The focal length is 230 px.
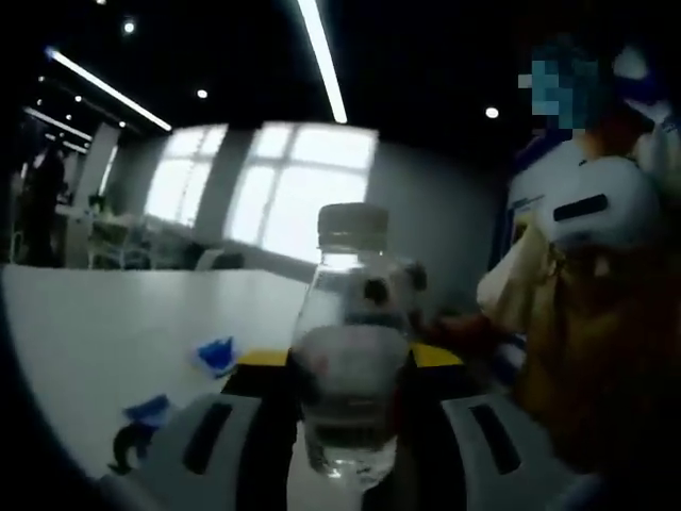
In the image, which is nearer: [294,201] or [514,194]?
[514,194]

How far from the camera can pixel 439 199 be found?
2405mm

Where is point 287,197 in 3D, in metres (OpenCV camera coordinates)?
(-0.745, -0.631, 2.633)

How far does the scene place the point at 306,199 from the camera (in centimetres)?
260.2

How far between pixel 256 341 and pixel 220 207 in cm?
270.9

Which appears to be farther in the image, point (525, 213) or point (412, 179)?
point (412, 179)

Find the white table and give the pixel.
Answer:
[96,319]

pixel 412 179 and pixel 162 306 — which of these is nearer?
pixel 162 306

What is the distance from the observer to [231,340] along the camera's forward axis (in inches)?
19.66

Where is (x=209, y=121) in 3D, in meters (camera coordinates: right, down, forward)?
(-2.426, -2.206, 2.899)

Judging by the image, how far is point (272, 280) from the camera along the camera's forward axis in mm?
1790

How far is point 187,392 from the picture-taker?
285mm

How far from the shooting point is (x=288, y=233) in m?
2.60

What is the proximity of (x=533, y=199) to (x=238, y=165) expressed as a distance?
11.556 ft

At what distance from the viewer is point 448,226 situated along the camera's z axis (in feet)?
7.80

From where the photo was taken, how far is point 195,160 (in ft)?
9.43

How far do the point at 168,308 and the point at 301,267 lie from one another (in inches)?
77.71

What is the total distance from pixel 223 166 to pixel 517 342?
12.673 ft
